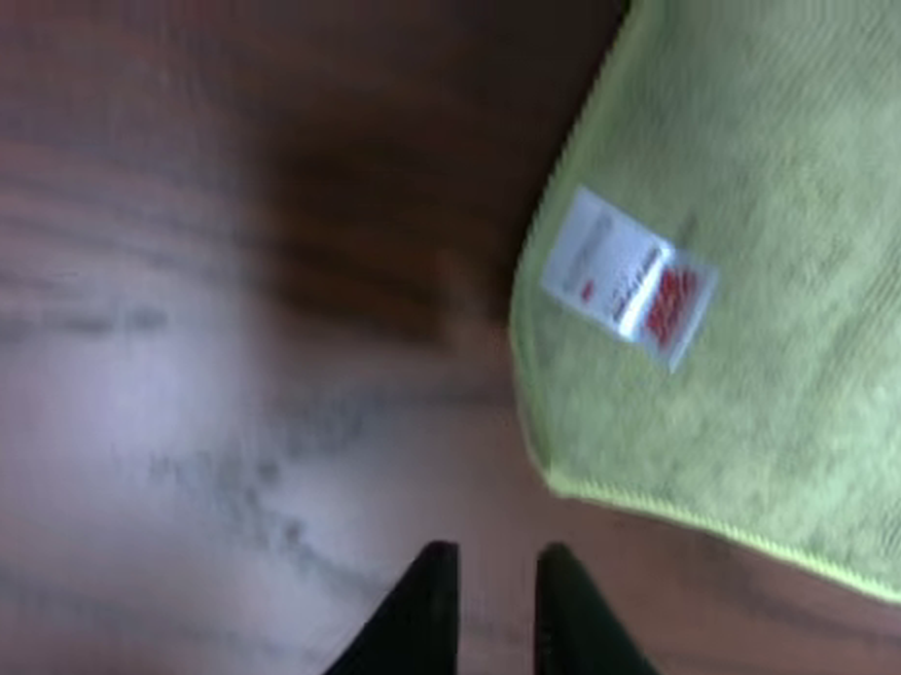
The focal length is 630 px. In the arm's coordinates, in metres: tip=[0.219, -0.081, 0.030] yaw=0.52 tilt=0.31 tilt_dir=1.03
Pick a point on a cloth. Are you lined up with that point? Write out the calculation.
Cloth: at (878, 292)
Going straight down, the gripper lands at: (432, 449)
Error right in the picture ~ 0.108 m
Error up in the picture ~ 0.029 m
Picture right, in the arm's axes = (cos(yaw), sin(yaw)) = (cos(0.52), sin(0.52)) = (0.868, 0.497)
Picture up, in the arm's axes = (-sin(yaw), cos(yaw)) = (-0.497, 0.868)
Move = error right * picture right + error up * picture up = 0.108 * (0.868, 0.497) + 0.029 * (-0.497, 0.868) = (0.079, 0.079) m
Target = tip + move = (0.219, -0.081) + (0.079, 0.079) = (0.298, -0.002) m
Length of the move = sqrt(0.079**2 + 0.079**2) = 0.112 m
Lined up (within 0.02 m)? 0.112 >= 0.02, so no
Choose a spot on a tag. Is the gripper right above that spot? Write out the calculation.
Tag: at (631, 277)
Going straight down, the gripper lands at: (432, 449)
Error right in the picture ~ 0.044 m
Error up in the picture ~ 0.036 m
Picture right, in the arm's axes = (cos(yaw), sin(yaw)) = (cos(0.52), sin(0.52)) = (0.868, 0.497)
Picture up, in the arm's axes = (-sin(yaw), cos(yaw)) = (-0.497, 0.868)
Move = error right * picture right + error up * picture up = 0.044 * (0.868, 0.497) + 0.036 * (-0.497, 0.868) = (0.020, 0.053) m
Target = tip + move = (0.219, -0.081) + (0.020, 0.053) = (0.239, -0.028) m
Length of the move = sqrt(0.020**2 + 0.053**2) = 0.057 m
Lined up (within 0.02 m)? 0.057 >= 0.02, so no
